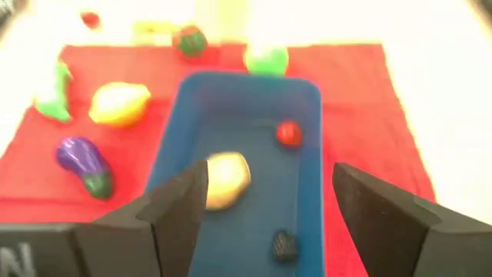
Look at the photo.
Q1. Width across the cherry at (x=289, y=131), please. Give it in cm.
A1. 2.6 cm

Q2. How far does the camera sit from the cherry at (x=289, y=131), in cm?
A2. 25.2 cm

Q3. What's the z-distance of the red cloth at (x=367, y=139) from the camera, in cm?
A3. 26.9 cm

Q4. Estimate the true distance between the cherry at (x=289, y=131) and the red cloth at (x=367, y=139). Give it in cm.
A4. 9.0 cm

